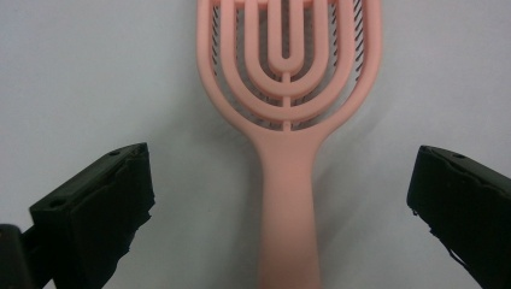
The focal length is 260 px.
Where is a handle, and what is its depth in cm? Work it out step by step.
Pixel: (288, 254)
Edge pixels: (263, 216), (313, 216)
Size in the image = 313 - 263 = 50 px
Actual size ≈ 2.0 cm
Distance from the camera = focal length · actual size / size in the image = 260 · 2.0 / 50 = 10.4 cm
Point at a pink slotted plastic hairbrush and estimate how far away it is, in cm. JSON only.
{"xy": [279, 68], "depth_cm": 10.4}
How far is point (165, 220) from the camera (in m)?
0.13
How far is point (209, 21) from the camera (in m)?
0.10
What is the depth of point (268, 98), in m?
0.11
